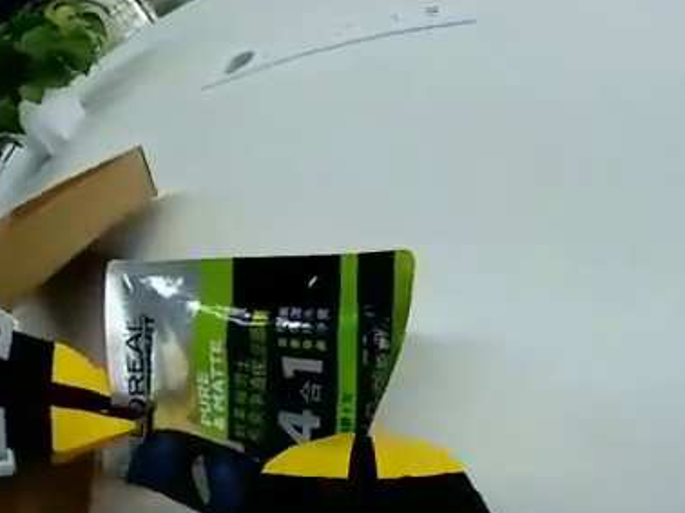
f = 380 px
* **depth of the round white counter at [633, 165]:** 15.3 centimeters
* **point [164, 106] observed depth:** 39.7 centimeters
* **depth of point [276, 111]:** 28.5 centimeters
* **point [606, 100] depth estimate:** 18.0 centimeters
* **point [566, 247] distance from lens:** 14.8 centimeters
